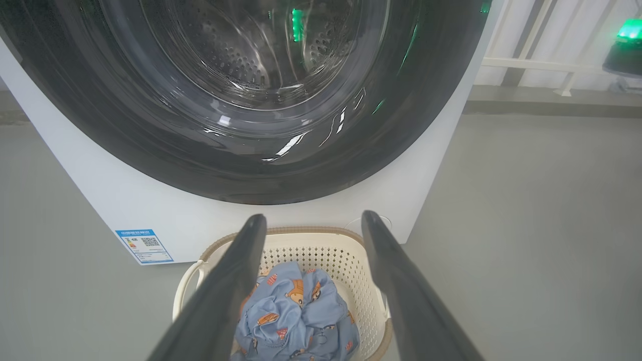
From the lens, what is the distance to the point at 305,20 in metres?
0.308

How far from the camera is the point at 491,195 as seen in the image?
72.2cm

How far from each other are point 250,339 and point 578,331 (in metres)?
0.591

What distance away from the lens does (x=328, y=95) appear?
341 millimetres

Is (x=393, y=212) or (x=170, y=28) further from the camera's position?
(x=393, y=212)

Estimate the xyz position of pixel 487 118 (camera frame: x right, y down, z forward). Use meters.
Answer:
(0.769, -0.267, 1.123)

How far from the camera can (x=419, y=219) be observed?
63.7 centimetres

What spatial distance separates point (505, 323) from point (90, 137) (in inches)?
28.12

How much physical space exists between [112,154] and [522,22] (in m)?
1.566

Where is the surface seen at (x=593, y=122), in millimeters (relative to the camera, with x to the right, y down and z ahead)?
(1333, -268, 1143)

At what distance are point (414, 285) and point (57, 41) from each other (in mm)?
366

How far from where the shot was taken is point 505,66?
3.797 feet

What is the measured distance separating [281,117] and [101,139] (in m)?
0.219

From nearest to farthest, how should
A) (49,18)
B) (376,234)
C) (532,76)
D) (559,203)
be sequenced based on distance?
(376,234) < (49,18) < (559,203) < (532,76)

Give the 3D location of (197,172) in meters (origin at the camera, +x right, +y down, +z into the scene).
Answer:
(-0.163, -0.006, 0.332)

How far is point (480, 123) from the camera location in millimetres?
1080

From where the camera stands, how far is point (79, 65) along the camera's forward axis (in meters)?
0.247

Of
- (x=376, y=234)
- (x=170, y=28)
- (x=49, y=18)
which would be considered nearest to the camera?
(x=376, y=234)

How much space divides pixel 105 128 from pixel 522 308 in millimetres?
740

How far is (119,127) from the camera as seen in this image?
286 millimetres

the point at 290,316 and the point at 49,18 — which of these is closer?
the point at 49,18

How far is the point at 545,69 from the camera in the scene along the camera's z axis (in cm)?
119.4

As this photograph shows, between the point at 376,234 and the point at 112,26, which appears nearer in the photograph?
the point at 376,234
